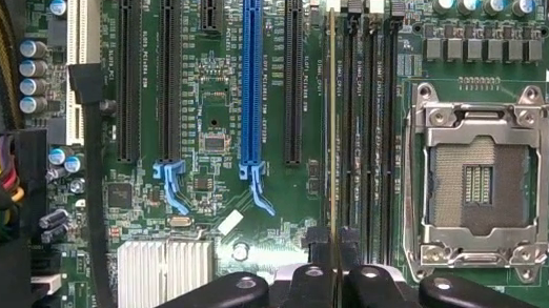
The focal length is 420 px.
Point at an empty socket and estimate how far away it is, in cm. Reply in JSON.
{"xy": [481, 182], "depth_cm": 21.3}
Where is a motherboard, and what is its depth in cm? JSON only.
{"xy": [227, 111], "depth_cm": 21.1}
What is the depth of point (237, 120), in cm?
21.2
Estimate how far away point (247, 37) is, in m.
0.20
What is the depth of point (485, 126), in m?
0.21
